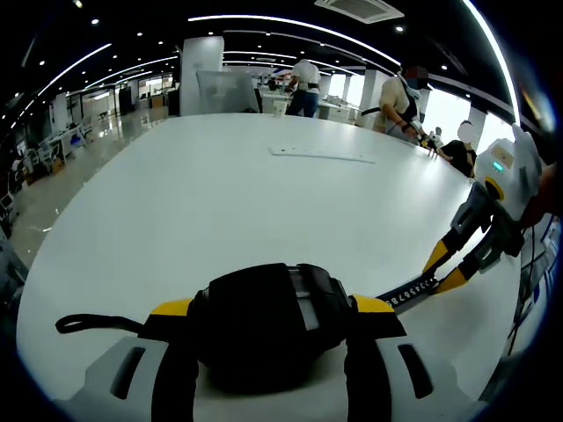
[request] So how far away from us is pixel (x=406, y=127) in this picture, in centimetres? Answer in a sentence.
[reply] Pixel (x=406, y=127) sits about 101.7 centimeters away.
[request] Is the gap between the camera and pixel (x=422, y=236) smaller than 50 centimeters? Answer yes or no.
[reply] Yes.
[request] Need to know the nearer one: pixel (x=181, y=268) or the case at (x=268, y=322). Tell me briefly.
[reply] Looks like the case at (x=268, y=322).
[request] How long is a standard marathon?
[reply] About 42.2 kilometres
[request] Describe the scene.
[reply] A gripper holds a dark object with a loop strap over a large white table, while another gripper reaches in from the right. A thin white strip lies farther back on the table. Behind it is a bright open office with people and a dark ceiling with line lights.
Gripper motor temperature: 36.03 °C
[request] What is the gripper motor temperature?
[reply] The gripper motor temperature is 36.03 °C.
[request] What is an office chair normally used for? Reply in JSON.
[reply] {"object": "office chair", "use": "sitting at a desk"}
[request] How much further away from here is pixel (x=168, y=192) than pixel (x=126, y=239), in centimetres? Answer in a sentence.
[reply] It's 8.3 centimeters farther away.
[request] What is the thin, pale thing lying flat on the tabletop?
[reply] A long white strip
